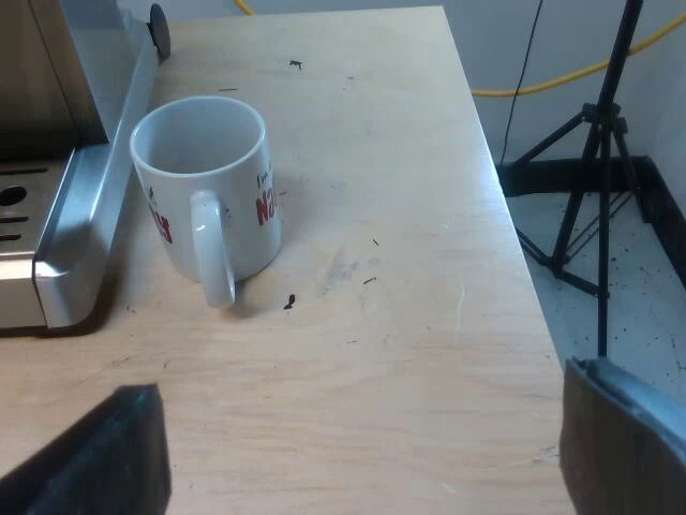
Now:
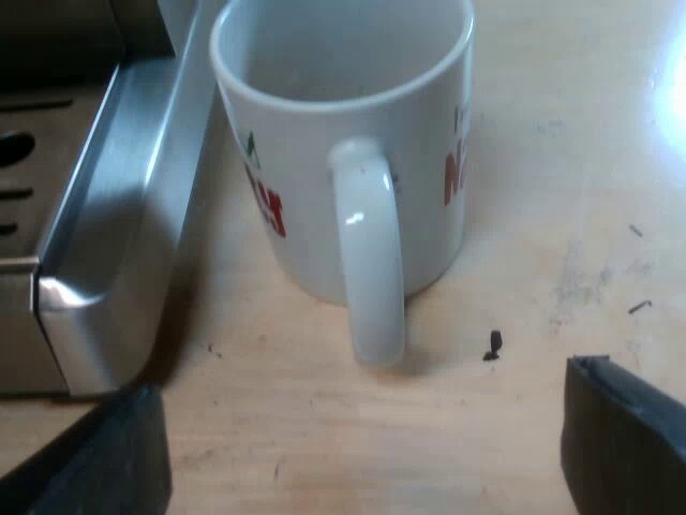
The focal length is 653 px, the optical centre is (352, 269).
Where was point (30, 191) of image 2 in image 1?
[26, 218]
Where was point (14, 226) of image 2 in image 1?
[19, 236]
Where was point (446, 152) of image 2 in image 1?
[255, 197]
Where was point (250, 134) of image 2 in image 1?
[150, 187]
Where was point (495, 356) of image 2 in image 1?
[290, 307]
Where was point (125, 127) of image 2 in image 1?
[80, 184]
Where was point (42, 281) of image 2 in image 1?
[36, 263]
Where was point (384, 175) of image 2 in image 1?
[216, 207]
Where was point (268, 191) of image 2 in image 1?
[161, 217]
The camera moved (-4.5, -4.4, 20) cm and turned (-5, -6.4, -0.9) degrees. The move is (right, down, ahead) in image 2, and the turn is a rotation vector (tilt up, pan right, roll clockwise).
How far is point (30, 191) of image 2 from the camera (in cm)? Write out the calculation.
Match in image 1: (26, 218)
Lens distortion: small
With the camera's turn undone = (26, 218) rotated by (5, 6.4, 0.9) degrees = (111, 159)
Parallax in x = 111 - 30 = 81 px
Pixels from centre = 111 - 352 = -241 px
Depth = (focal length * move right - pixels from centre * move ahead) / parallax = (653 * (-4.5) - (-241) * 20) / 81 = (-2938.5 - (-4820)) / 81 = 1881.5 / 81 = 23.2 cm
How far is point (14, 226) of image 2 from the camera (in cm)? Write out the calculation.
Match in image 1: (19, 236)
Lens distortion: small
With the camera's turn undone = (19, 236) rotated by (5, 6.4, 0.9) degrees = (105, 177)
Parallax in x = 105 - 14 = 91 px
Pixels from centre = 105 - 352 = -247 px
Depth = (focal length * move right - pixels from centre * move ahead) / parallax = (653 * (-4.5) - (-247) * 20) / 91 = (-2938.5 - (-4940)) / 91 = 2001.5 / 91 = 22.0 cm
